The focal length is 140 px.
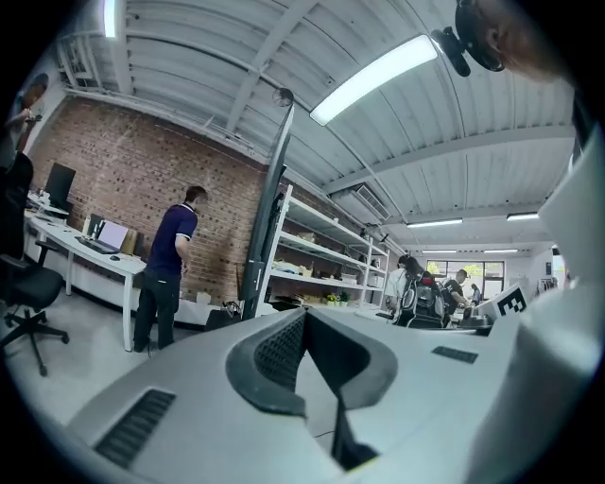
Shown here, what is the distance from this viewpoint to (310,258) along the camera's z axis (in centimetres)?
255.2

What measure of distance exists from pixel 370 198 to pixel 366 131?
124.1 cm

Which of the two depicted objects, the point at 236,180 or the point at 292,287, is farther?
the point at 292,287

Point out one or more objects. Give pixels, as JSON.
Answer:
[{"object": "pole", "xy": [265, 222]}]

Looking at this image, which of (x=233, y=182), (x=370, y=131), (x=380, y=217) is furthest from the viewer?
(x=380, y=217)

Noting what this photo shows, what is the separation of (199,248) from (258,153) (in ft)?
5.062

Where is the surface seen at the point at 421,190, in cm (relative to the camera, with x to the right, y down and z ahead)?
(220.5, -92.4, 213.7)

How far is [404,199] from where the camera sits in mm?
2579

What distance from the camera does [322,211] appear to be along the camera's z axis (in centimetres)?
280.9

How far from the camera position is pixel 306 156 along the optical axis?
218.3 centimetres

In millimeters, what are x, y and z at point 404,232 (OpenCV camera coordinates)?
(3283, -251, 4066)

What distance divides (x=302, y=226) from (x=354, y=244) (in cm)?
120.5

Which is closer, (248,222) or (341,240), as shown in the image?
(248,222)

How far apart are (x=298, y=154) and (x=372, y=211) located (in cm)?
191.0

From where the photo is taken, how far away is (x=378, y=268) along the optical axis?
2914 millimetres

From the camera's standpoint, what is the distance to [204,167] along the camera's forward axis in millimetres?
1558

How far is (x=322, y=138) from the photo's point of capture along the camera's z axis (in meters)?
1.759

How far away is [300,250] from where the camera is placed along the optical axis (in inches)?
94.57
